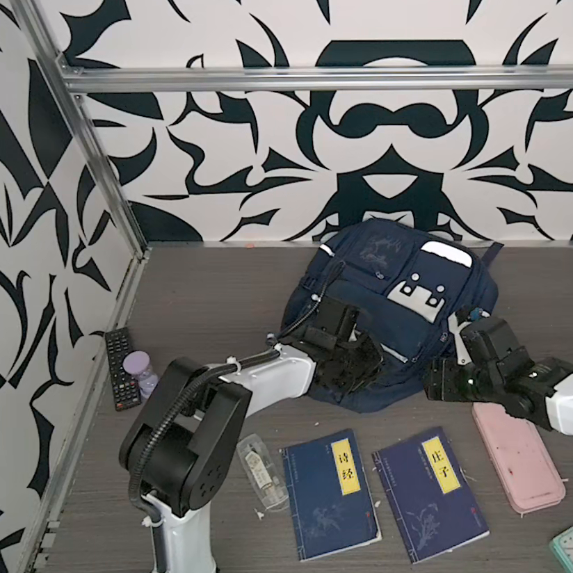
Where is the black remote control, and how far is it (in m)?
(118, 341), 1.040 m
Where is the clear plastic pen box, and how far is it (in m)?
(270, 487), 0.866 m
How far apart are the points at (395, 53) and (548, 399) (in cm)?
67.8
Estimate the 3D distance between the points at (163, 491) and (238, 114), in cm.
75.9
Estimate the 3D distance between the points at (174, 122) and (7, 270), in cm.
41.3
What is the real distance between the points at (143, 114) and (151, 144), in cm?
6.9
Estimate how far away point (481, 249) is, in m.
1.24
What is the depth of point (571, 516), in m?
0.86
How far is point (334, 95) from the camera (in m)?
1.00
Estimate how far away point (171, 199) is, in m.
1.20
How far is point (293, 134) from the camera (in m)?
1.07
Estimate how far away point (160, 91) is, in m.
1.00
